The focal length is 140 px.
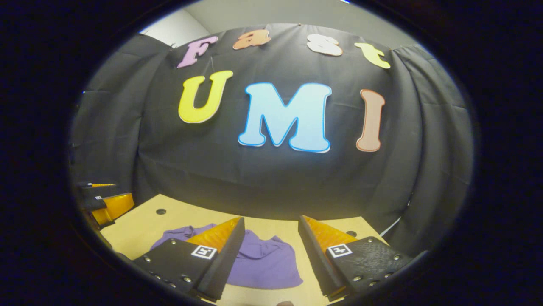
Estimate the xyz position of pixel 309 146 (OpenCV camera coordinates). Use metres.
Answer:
(0.136, -0.042, 0.483)

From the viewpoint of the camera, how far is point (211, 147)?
1.719 ft

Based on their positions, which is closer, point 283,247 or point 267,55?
point 283,247

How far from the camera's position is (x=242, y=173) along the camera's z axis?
522mm

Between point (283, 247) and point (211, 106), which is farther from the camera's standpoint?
point (211, 106)

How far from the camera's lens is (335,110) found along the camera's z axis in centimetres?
46.5

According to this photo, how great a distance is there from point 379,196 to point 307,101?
62.1 cm

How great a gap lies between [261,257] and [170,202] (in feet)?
1.629

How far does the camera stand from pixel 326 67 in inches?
17.70

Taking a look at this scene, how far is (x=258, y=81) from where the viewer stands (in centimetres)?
48.7

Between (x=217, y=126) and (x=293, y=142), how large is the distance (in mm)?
314

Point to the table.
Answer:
(140,229)

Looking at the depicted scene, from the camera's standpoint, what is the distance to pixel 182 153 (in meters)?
0.535

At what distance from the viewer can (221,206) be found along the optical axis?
0.546 m

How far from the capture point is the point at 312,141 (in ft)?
1.578

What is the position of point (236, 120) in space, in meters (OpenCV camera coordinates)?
(-0.145, -0.160, 0.509)

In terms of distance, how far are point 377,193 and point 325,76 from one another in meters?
0.667
